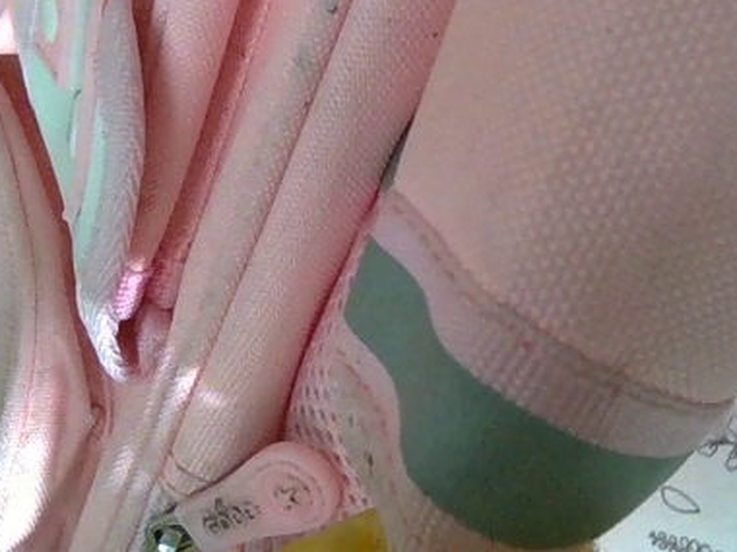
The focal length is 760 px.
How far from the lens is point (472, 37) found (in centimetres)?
6.3

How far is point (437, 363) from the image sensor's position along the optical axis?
0.206 ft

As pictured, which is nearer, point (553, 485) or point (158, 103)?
point (553, 485)

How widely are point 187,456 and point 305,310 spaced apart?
33 mm

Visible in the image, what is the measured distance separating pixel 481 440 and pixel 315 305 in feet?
0.180

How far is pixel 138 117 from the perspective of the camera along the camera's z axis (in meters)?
0.122

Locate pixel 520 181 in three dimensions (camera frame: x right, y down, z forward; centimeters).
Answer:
(1.2, -0.7, 5.7)

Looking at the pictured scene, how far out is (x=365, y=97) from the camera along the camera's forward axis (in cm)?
9.9

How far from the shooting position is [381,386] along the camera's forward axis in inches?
2.76

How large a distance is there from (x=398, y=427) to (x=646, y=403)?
21 millimetres

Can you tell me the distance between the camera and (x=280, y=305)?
111mm

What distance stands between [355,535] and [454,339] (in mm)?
32

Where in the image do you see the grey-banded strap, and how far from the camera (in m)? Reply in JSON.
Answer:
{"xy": [505, 454], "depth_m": 0.060}

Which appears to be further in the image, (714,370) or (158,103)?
(158,103)

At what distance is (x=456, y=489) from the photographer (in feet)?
0.204

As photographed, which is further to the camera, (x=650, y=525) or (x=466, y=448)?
(x=650, y=525)

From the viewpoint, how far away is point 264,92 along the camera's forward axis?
0.108m

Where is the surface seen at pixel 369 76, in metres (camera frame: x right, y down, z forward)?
(0.000, -0.026, 0.098)
